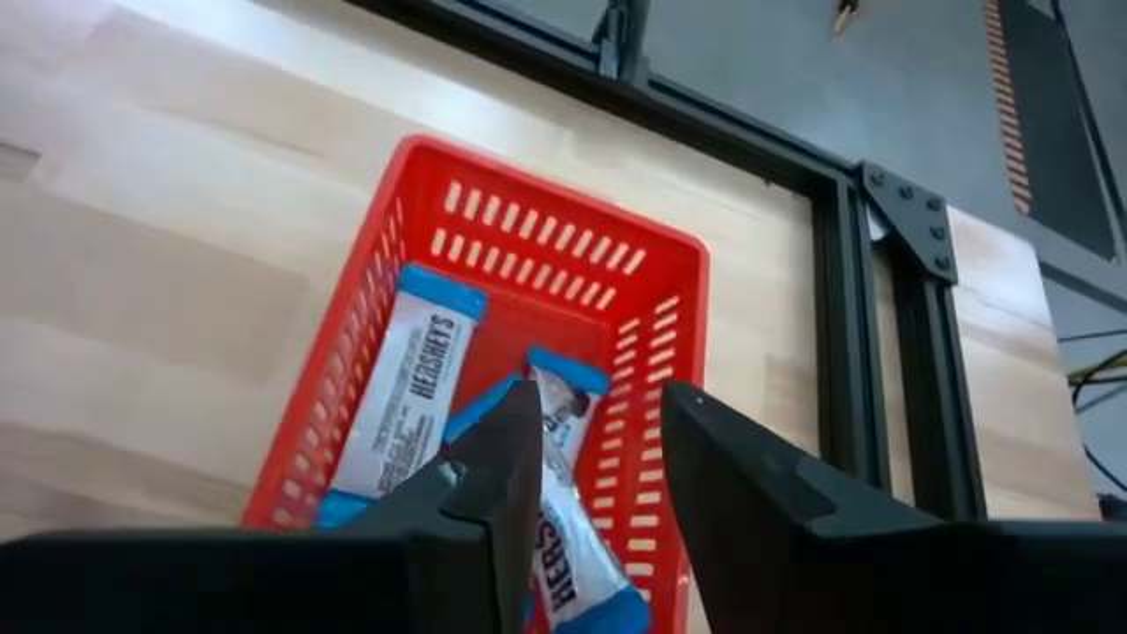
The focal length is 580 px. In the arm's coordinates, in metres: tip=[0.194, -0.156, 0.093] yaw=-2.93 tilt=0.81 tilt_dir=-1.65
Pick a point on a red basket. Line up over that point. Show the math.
Red basket: at (592, 275)
Where the gripper would land: (500, 478)
Gap right in the image ≈ 0.029 m
Gap up in the image ≈ 0.077 m
Image right, in the arm's axes = (cos(yaw), sin(yaw)) = (cos(-2.93), sin(-2.93)) = (-0.978, -0.210)
Image up, in the arm's axes = (-sin(yaw), cos(yaw)) = (0.210, -0.978)
Move = gap right × image right + gap up × image up = 0.029 × (-0.978, -0.210) + 0.077 × (0.210, -0.978) = (-0.012, -0.081) m
New position = tip + move = (0.194, -0.156) + (-0.012, -0.081) = (0.182, -0.237) m
Distance to move = √((-0.012)² + (-0.081)²) = 0.082 m
Lined up before the move (within 0.02 m)? 0.082 ≥ 0.02, so no
